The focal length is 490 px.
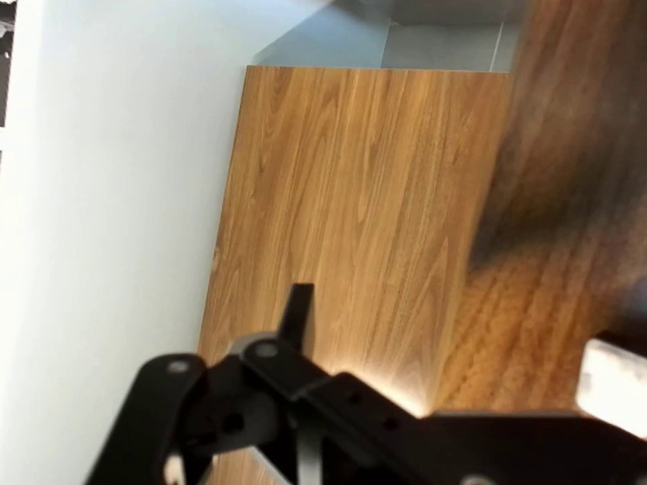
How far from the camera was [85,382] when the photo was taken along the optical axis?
0.85 metres

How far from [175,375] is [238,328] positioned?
0.77m

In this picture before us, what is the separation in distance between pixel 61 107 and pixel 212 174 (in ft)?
0.83

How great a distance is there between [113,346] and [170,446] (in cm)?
85.1

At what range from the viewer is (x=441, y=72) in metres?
0.57

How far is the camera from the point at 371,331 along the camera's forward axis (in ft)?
2.10

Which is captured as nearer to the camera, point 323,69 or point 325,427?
point 325,427

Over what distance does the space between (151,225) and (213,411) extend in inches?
30.83

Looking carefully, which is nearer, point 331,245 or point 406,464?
point 406,464

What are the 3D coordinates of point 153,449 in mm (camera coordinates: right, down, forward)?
(-28, 35, 85)

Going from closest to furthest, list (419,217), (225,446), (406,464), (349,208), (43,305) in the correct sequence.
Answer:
1. (406,464)
2. (225,446)
3. (419,217)
4. (349,208)
5. (43,305)

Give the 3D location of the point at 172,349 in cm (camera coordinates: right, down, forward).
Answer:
(-27.8, 19.8, 93.4)

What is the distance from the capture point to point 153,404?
0.10m

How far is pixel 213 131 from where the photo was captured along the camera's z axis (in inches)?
34.42

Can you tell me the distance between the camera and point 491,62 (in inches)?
35.79

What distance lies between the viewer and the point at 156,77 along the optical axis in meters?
0.79

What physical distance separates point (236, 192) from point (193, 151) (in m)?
0.10

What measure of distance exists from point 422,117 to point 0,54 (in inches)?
215.68

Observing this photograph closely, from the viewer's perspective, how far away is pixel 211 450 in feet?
0.38

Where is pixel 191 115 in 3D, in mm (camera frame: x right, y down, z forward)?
(-220, -213, 844)

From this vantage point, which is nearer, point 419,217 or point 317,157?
point 419,217

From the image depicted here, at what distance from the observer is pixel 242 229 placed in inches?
34.07

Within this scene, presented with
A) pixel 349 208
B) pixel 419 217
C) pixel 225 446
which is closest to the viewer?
pixel 225 446
